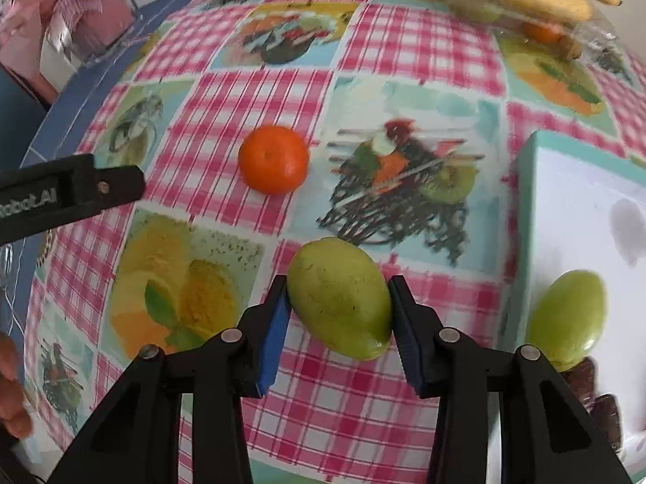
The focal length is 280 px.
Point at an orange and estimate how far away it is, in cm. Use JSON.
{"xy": [274, 159], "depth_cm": 13.5}
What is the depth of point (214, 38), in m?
0.229
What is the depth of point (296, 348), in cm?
12.9
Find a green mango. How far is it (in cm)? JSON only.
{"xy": [340, 297], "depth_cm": 9.6}
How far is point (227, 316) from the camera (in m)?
0.138
